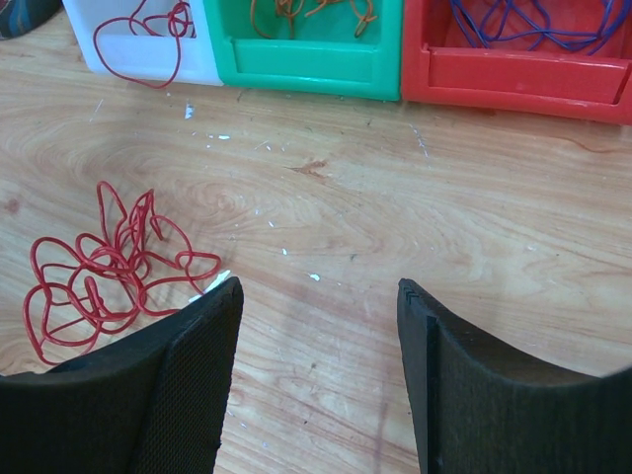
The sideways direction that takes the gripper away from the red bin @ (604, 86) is left.
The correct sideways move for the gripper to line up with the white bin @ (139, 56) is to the left.
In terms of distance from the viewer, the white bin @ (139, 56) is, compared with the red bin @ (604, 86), farther.
